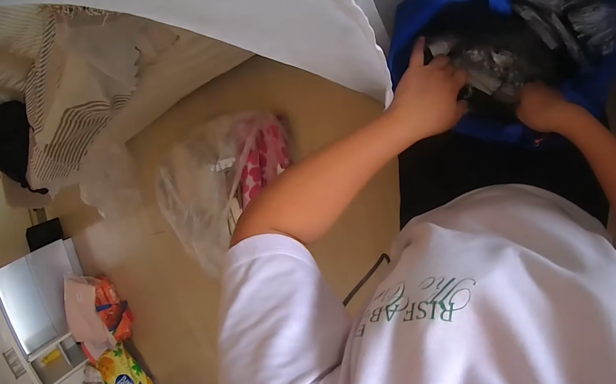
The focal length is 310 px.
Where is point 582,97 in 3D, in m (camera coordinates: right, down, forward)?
(0.320, -0.131, 0.248)

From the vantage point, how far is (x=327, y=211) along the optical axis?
0.33m

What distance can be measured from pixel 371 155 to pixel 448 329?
0.21m

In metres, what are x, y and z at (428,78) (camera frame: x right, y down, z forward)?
(0.146, -0.148, 0.349)

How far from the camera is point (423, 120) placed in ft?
1.12

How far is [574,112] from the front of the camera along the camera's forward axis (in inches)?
9.90

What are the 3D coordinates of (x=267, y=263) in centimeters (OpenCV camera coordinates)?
(-3.7, 6.3, 26.9)

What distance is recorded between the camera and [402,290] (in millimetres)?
195

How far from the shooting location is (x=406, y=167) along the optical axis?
0.80 meters

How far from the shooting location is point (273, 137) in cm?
76.9

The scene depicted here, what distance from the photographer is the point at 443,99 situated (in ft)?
1.13

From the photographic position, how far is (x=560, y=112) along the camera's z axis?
261 millimetres

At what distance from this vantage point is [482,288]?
163 millimetres
